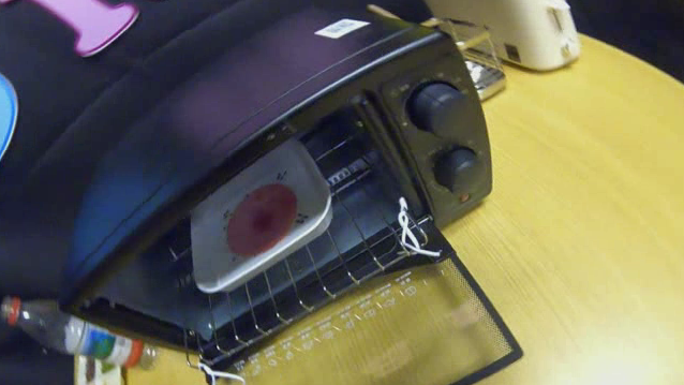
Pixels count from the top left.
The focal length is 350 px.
viewer distance to the spot at pixel <49, 158>:
0.436 m
depth to the spot at pixel <134, 239>:
0.166 m
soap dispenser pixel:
soap dispenser not found
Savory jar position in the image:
no Savory jar in this image
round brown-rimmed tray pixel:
round brown-rimmed tray not found
pixel of the black toaster oven:
<254, 101>
